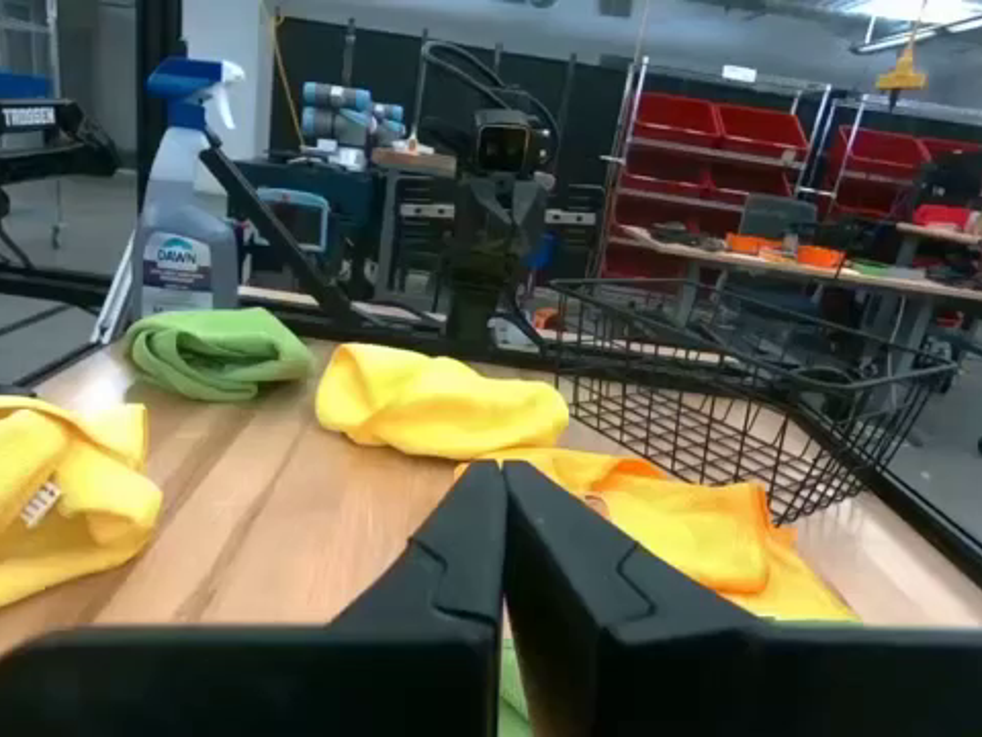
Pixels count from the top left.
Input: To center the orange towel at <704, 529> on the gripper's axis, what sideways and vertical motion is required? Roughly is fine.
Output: 0.16 meters to the right, then 0.19 meters down
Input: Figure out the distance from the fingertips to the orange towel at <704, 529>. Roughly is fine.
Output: 0.37 meters
